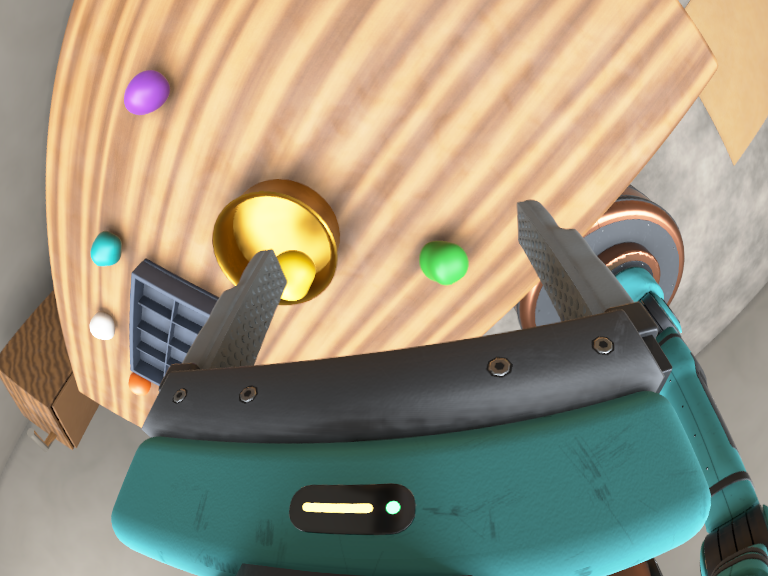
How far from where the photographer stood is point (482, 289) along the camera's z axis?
0.414m

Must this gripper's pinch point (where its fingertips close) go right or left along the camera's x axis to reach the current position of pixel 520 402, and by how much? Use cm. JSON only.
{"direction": "right", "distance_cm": 1.8}

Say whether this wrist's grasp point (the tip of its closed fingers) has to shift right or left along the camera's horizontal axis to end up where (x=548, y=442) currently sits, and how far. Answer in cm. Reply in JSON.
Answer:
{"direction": "right", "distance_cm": 2.0}

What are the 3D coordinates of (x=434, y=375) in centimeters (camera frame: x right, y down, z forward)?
(0.9, 1.6, 6.0)

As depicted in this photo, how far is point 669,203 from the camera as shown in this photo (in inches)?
43.05

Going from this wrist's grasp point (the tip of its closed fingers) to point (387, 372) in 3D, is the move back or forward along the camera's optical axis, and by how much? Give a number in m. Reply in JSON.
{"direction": "back", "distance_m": 0.088}

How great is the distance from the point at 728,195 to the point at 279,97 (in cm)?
190.8

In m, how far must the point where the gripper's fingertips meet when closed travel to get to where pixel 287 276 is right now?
0.181

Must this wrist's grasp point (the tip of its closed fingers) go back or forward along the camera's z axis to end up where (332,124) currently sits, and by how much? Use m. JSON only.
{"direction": "forward", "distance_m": 0.151}

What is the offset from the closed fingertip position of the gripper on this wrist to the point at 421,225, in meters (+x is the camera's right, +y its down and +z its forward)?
(0.036, -0.047, 0.214)

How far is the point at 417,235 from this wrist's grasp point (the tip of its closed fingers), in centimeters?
22.7

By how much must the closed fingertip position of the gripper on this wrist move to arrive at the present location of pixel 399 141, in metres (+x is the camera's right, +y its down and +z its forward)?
(0.010, -0.121, 0.160)

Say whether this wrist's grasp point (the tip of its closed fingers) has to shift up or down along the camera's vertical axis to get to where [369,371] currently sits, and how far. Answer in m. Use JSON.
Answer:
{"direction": "down", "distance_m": 0.036}

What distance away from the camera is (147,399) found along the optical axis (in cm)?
63.5

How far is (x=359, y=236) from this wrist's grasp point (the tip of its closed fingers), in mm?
230

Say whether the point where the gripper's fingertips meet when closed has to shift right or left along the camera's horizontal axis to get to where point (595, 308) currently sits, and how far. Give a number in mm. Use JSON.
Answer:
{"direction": "right", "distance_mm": 51}

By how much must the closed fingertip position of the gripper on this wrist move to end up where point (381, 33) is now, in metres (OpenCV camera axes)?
(-0.007, -0.205, 0.097)

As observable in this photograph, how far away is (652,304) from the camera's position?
2.048 feet

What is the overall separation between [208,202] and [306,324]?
0.676 feet

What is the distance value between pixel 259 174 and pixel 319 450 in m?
0.339
